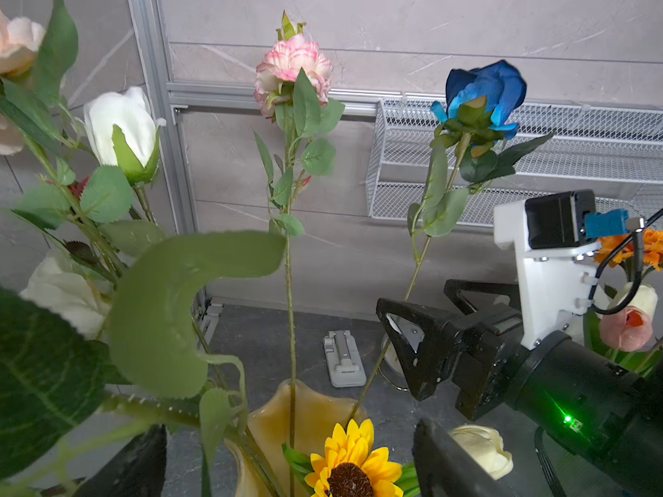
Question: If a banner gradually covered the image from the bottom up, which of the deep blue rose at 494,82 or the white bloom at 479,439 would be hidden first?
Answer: the white bloom

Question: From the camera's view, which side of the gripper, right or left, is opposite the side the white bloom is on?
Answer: left

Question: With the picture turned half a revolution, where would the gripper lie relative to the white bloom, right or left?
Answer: right

